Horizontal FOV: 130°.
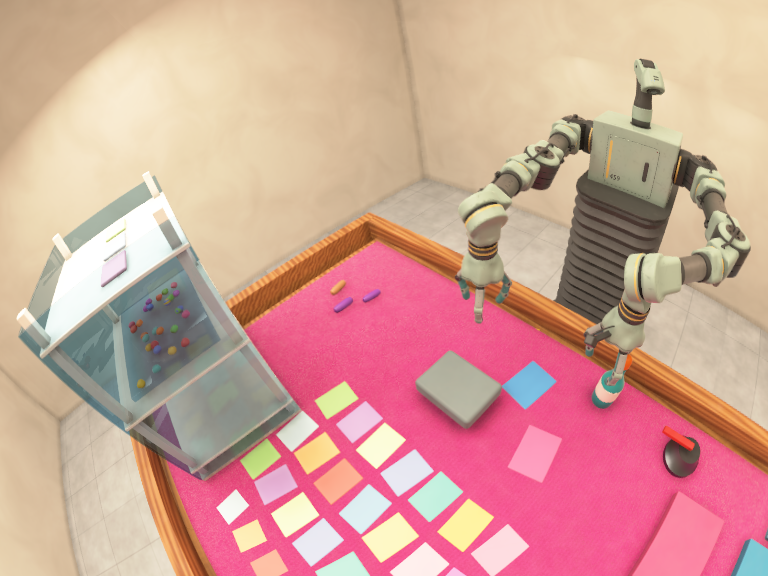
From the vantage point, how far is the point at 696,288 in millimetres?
1669

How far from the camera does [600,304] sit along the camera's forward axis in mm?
1015

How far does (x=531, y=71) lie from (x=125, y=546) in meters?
3.866

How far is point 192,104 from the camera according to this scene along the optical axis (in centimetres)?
170.9

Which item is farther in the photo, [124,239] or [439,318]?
[439,318]

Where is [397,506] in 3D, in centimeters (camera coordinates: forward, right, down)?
(61.8, 2.9, 46.3)

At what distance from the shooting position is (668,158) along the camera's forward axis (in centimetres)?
65.3

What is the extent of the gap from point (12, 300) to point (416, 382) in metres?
2.600

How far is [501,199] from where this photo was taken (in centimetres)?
59.3

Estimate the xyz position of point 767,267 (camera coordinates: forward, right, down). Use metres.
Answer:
(1.126, 2.386, -0.128)

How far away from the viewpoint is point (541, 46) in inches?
65.71

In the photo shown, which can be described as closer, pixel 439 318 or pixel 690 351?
pixel 439 318

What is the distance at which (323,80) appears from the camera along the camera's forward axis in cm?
221.9

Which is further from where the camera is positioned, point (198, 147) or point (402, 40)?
point (402, 40)

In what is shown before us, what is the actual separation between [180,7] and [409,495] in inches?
103.09

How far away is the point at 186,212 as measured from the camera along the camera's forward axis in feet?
6.619

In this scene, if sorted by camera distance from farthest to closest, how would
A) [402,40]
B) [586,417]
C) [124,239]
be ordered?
[402,40]
[586,417]
[124,239]

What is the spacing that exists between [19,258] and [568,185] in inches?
151.18

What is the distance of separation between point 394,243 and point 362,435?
2.488 ft

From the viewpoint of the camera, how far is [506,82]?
205.5 cm

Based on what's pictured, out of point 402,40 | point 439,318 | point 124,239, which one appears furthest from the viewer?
point 402,40

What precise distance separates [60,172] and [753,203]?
4.102 metres

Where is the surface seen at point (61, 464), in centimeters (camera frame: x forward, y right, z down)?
(145.2, -239.6, 131.1)
